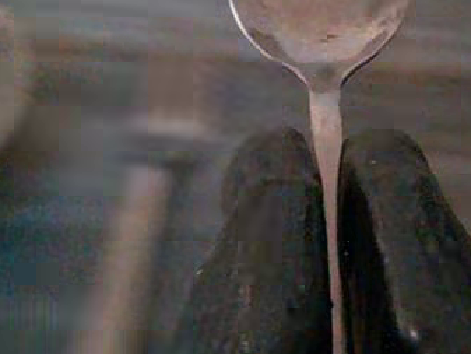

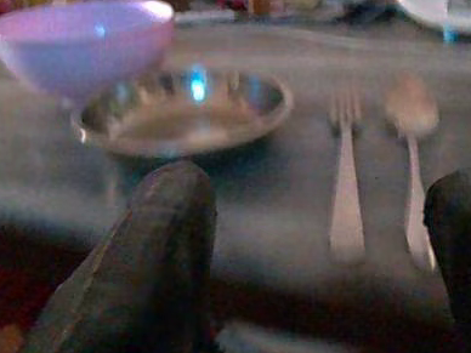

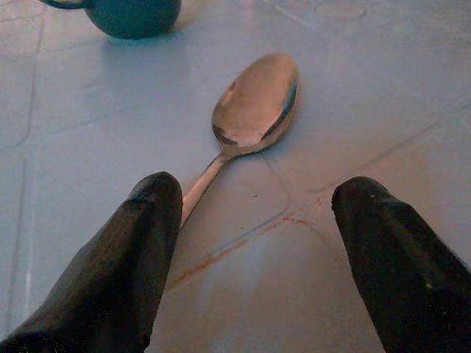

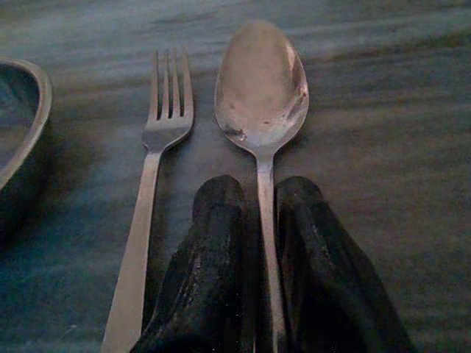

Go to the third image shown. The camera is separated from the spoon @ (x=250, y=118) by 0.15 meters.
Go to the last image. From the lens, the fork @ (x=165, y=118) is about 0.13 meters away.
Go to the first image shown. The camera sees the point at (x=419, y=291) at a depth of 0.06 meters.
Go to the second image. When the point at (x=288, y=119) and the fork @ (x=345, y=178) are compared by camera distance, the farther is the point at (x=288, y=119).
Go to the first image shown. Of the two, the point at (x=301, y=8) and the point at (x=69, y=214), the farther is the point at (x=69, y=214).
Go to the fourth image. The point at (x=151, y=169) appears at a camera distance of 0.11 meters.
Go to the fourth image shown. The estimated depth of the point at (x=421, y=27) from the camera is 0.15 meters.
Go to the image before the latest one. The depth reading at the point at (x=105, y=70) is 0.21 meters.
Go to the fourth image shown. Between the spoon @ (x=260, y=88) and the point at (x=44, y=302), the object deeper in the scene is the spoon @ (x=260, y=88).
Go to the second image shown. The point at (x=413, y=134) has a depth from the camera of 0.32 meters.
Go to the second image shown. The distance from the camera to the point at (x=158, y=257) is 0.07 meters.
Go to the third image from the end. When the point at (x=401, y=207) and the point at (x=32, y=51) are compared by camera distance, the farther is the point at (x=32, y=51).
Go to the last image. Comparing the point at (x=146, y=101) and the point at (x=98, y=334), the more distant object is the point at (x=146, y=101).
